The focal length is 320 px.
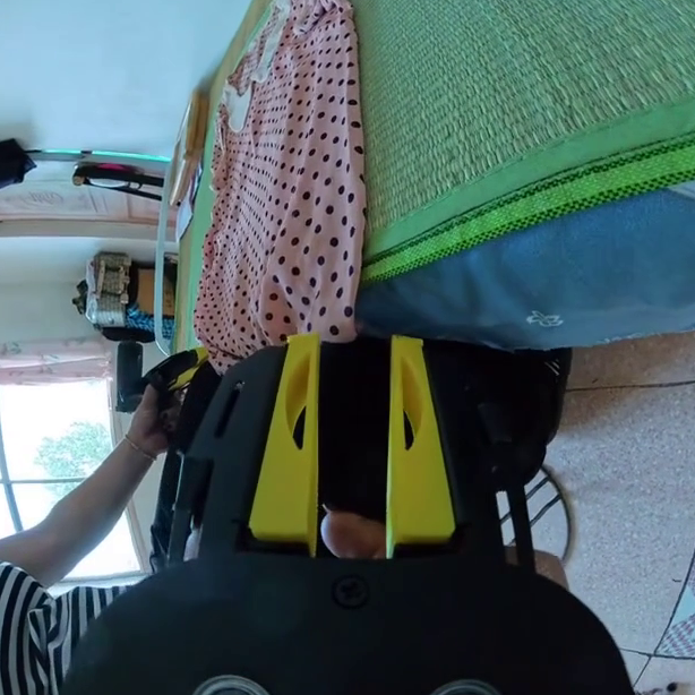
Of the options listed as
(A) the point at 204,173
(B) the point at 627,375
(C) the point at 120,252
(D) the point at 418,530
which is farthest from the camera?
(C) the point at 120,252

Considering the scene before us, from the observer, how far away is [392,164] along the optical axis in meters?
0.248

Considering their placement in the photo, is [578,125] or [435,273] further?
[435,273]

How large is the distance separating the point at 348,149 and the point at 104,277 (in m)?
3.836

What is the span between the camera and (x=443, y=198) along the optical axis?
0.674ft

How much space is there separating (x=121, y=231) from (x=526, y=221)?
378.1 cm

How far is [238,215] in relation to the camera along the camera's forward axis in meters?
0.671

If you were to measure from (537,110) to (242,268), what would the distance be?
53.0 centimetres

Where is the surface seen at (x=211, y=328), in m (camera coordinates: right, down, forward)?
(-0.303, -0.042, 0.670)

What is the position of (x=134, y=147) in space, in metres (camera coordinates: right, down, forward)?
(-1.406, -1.304, 1.577)

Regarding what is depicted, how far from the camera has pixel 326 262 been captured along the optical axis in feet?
1.027

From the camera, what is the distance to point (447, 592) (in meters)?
0.044

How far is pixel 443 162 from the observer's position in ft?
0.665

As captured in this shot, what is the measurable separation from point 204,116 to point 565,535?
7.523 feet

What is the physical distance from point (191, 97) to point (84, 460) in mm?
4713

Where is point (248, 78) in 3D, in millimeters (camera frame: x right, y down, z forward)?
(-289, -771, 701)

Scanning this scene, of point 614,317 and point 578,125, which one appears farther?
point 614,317

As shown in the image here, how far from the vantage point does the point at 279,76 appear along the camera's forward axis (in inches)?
19.77

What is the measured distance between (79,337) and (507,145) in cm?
504.2

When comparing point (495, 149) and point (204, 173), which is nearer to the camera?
point (495, 149)

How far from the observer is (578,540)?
74.4 cm

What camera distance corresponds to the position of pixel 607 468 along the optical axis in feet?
2.330

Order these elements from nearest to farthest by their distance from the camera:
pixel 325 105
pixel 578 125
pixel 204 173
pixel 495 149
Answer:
1. pixel 578 125
2. pixel 495 149
3. pixel 325 105
4. pixel 204 173
